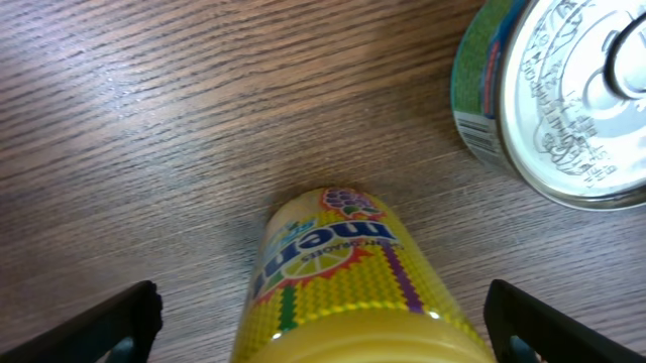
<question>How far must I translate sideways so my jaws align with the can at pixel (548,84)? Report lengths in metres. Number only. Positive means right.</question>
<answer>0.061</answer>
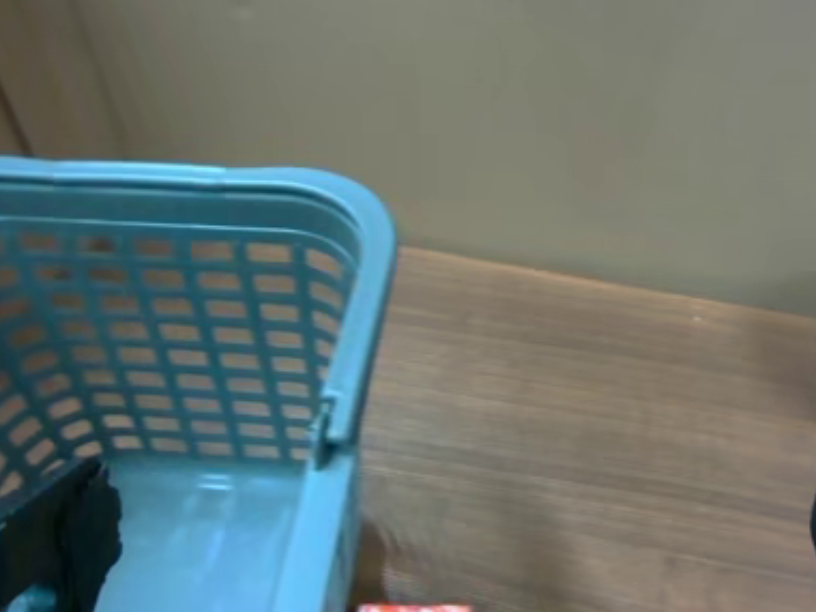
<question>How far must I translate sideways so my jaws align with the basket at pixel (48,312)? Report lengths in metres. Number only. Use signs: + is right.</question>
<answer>-0.265</answer>
